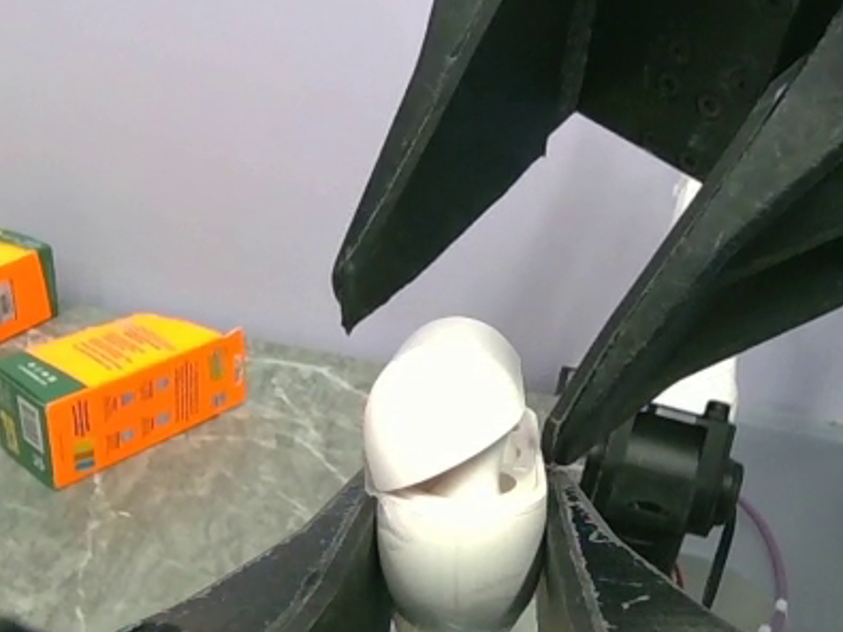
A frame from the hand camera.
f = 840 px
From the lens, the orange carton at (92, 396) is about 21.4 inches away.
The span of the orange carton at (92, 396) from edge to edge is 3.7 inches.
